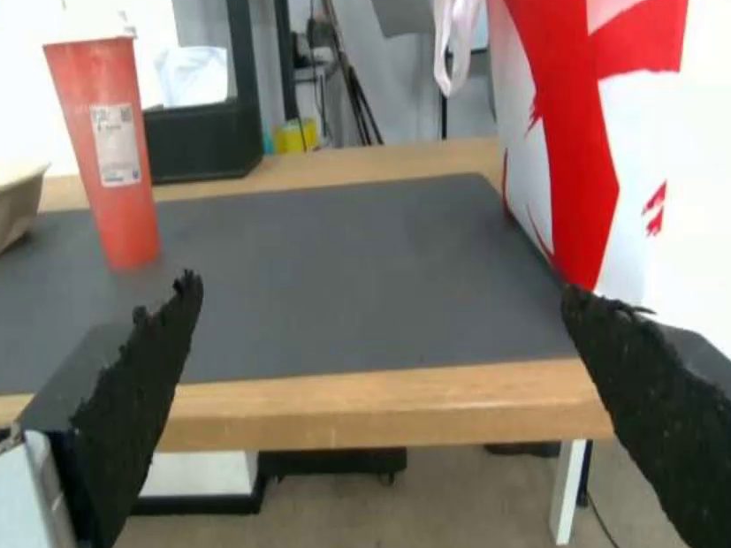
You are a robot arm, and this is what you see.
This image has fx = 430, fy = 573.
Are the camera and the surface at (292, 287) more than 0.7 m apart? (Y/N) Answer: N
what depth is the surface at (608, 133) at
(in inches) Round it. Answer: about 10 in
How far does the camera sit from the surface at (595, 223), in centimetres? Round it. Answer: about 28 cm
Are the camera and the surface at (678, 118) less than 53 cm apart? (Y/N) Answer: Y
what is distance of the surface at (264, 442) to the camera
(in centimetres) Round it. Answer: about 28 cm
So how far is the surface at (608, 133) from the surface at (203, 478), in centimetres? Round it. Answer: about 129 cm
